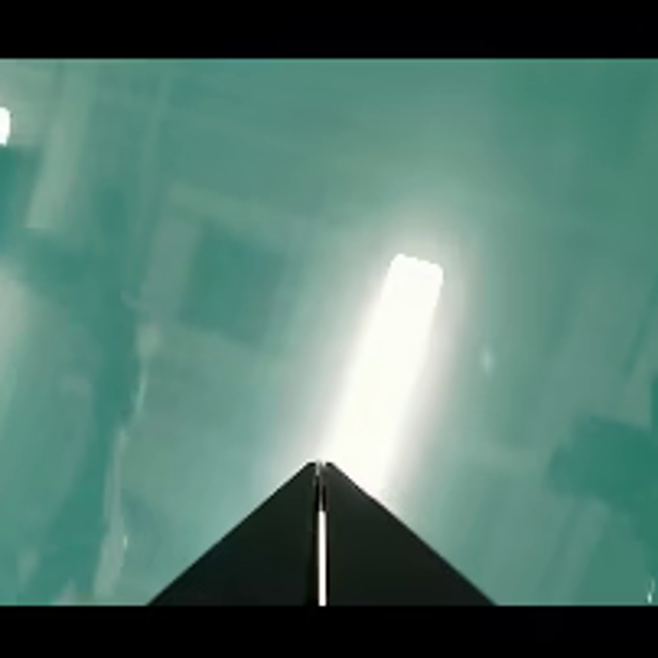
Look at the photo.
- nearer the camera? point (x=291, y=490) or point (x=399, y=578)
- Point (x=399, y=578) is nearer.
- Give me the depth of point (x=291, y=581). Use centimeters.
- 10.8 centimetres.
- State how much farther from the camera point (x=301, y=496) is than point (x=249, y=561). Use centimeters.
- That's about 3.0 centimetres.
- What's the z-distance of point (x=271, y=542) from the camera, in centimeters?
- That's 12.1 centimetres.
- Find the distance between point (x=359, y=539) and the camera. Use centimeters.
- 12.6 centimetres.
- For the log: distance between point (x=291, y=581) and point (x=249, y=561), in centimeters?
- I'd say 0.9 centimetres.
